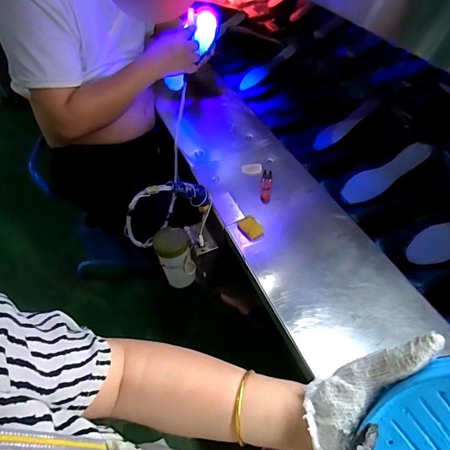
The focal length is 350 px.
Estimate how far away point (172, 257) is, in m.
0.761
